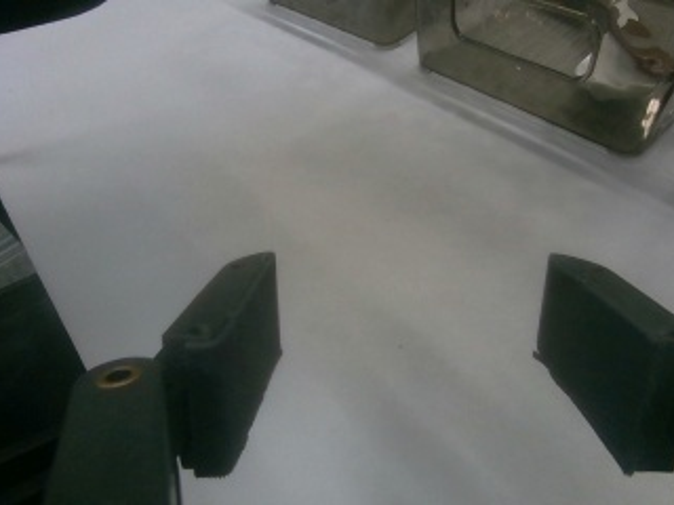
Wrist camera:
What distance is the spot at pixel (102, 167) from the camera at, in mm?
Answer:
The camera is 293 mm from the spot at pixel (102, 167).
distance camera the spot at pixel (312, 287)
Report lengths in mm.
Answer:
Roughly 210 mm from the viewpoint.
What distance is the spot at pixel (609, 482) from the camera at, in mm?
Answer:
About 142 mm.
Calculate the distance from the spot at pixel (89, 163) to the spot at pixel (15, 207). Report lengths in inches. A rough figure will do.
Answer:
Straight line: 2 in.
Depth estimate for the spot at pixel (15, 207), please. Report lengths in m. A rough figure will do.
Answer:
It's about 0.28 m away.
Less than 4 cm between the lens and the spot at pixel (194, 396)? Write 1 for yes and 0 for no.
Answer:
0
